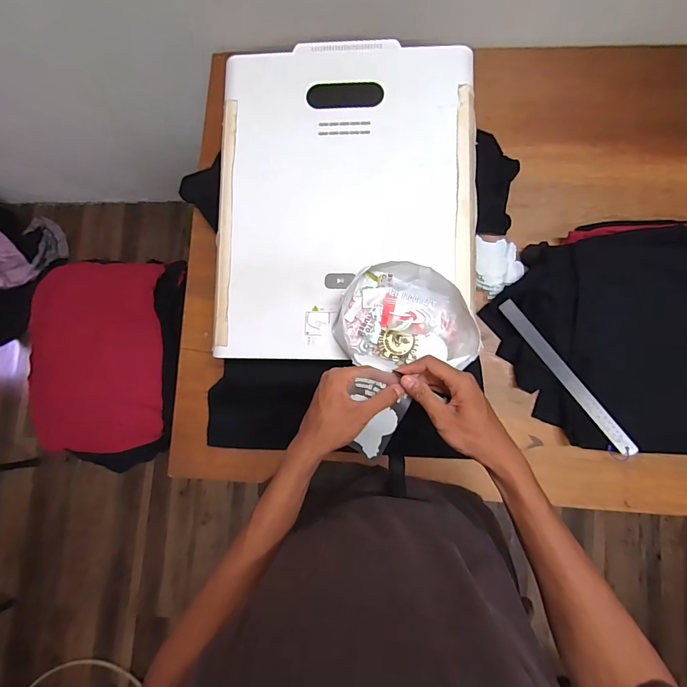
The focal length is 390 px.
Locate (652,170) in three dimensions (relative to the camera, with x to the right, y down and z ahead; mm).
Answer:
(589, -330, 743)

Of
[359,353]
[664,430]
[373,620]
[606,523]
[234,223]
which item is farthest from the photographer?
[606,523]

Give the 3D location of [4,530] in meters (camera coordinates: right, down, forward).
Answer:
(-1.376, 0.758, 1.585)

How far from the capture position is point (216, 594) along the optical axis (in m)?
0.372

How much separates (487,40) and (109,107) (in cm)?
158.2

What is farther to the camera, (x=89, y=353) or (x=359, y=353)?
(x=89, y=353)

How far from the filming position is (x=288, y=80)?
0.638 metres

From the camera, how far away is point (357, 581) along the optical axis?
0.984 feet

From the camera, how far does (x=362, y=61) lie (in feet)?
2.064

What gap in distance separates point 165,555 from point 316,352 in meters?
1.400

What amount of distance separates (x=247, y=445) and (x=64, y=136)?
5.934 ft

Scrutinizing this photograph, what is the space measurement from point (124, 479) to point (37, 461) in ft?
1.208

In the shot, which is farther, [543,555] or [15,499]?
[15,499]

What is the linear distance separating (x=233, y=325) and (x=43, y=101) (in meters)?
1.752

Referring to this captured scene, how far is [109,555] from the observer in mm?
1544

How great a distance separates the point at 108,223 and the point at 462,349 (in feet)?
5.815

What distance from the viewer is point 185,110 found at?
70.04 inches

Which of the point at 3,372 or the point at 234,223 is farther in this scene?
the point at 3,372

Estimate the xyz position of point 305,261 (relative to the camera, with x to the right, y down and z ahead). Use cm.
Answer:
(-5.8, -12.8, 60.7)

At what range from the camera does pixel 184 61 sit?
5.613ft

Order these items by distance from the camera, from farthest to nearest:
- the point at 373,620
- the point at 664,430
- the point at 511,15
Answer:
the point at 511,15 > the point at 664,430 > the point at 373,620

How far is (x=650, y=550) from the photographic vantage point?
1.404 metres

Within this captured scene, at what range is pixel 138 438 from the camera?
992mm
